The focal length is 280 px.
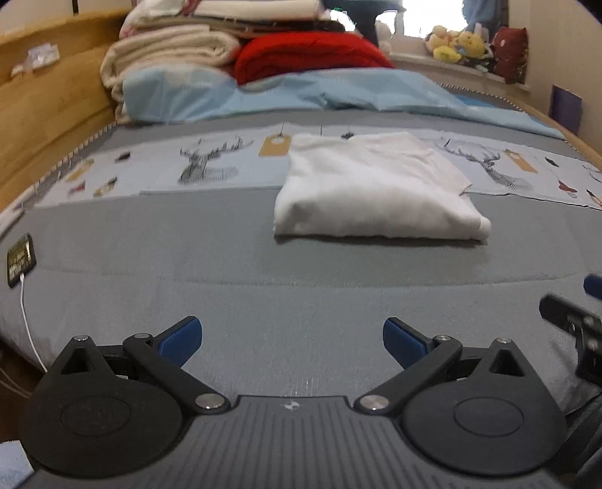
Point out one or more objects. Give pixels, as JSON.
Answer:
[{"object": "deer-print band", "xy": [211, 166]}]

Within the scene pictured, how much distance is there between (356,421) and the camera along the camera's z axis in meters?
0.05

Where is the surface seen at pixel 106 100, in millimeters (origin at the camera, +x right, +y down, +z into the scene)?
(-838, -677, 909)

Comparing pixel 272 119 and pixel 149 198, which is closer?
pixel 149 198

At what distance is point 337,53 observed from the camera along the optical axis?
0.74 metres

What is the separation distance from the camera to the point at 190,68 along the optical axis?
77.8cm

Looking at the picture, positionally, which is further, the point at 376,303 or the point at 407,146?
the point at 407,146

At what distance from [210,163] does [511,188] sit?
0.62 m

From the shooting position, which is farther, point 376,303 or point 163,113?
point 163,113

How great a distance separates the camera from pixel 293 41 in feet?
2.40

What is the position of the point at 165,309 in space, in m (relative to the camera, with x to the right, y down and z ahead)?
(-0.141, 0.063, 0.283)

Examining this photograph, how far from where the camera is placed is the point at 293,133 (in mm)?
641

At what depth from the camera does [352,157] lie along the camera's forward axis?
0.42 meters

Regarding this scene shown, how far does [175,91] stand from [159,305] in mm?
843

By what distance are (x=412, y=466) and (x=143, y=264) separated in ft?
1.24

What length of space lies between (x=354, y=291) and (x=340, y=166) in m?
0.20

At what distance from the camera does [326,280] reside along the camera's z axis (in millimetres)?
300

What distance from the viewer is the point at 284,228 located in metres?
0.34
